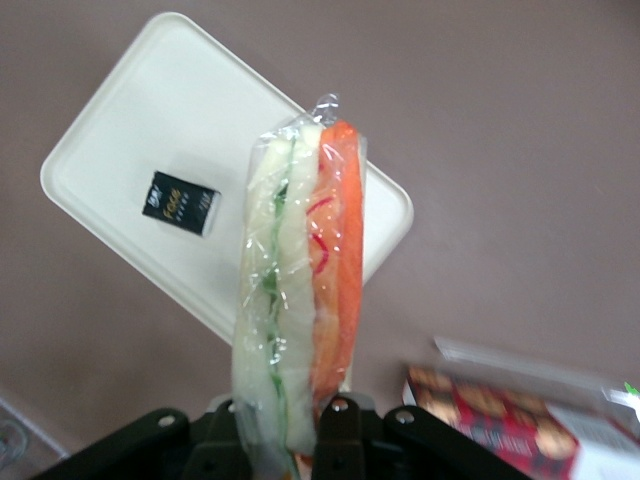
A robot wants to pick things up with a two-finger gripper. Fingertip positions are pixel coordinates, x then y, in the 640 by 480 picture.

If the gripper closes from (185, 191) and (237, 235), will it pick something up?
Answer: No

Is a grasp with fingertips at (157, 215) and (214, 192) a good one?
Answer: No

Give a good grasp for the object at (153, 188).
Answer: [[176, 233], [195, 174]]

